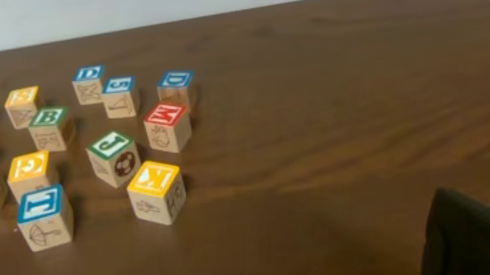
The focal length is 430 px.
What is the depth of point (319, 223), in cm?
28.9
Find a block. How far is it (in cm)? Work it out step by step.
Location: (45, 213)
Endpoints: (37, 191), (53, 246)
Size in the image = √((53 - 37)² + (246 - 191)²) = 57 px
Physical size ≈ 4.0 cm
Depth = focal length × physical size / size in the image = 430 × 4.0 / 57 = 30.2 cm
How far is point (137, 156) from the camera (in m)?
0.355
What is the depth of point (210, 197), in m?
0.325
